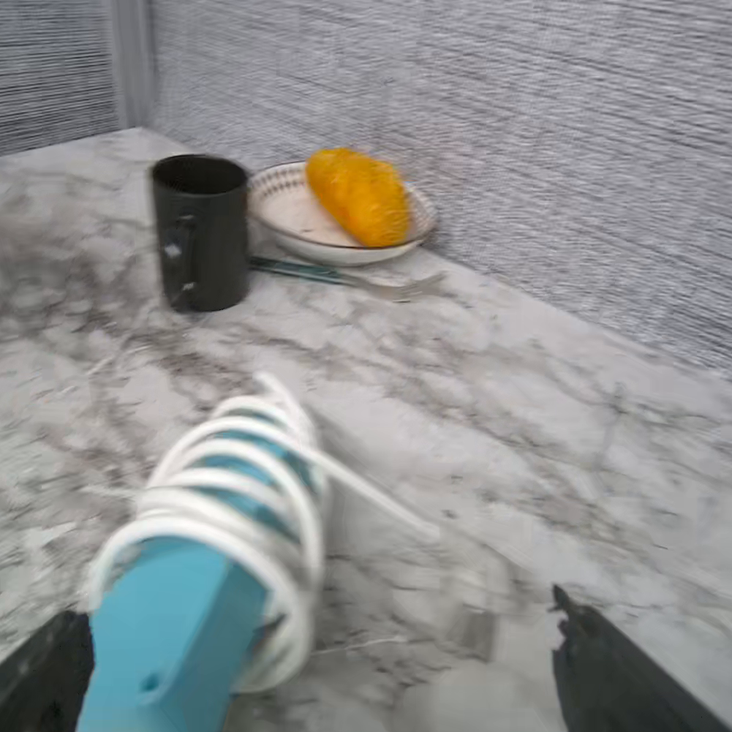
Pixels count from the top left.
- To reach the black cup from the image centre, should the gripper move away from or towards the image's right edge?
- Away from.
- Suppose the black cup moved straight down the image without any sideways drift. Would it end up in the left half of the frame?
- Yes.
